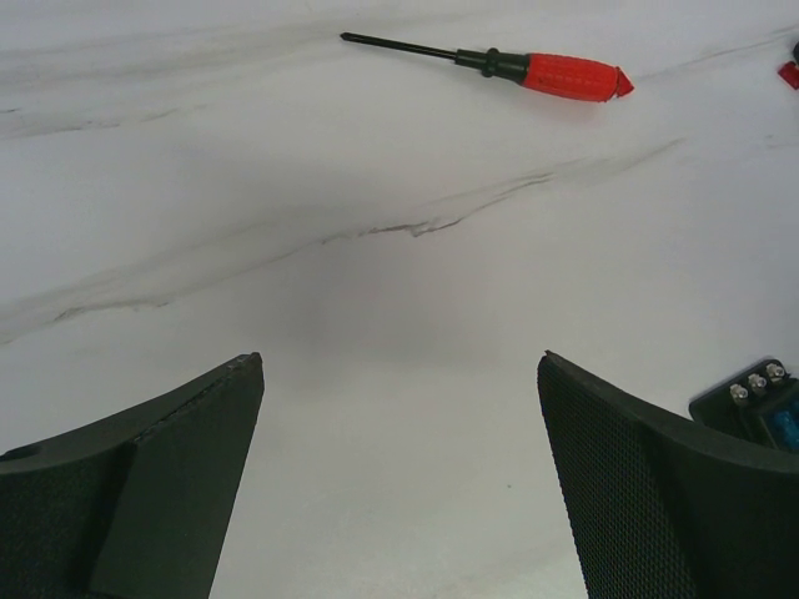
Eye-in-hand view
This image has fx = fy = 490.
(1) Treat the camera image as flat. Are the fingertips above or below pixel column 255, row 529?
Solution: above
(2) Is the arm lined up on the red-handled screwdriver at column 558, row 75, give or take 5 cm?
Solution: nope
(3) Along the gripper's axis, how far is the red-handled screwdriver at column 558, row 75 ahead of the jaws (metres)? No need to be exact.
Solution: 0.20
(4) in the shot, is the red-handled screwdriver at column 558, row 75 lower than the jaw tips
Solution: nope
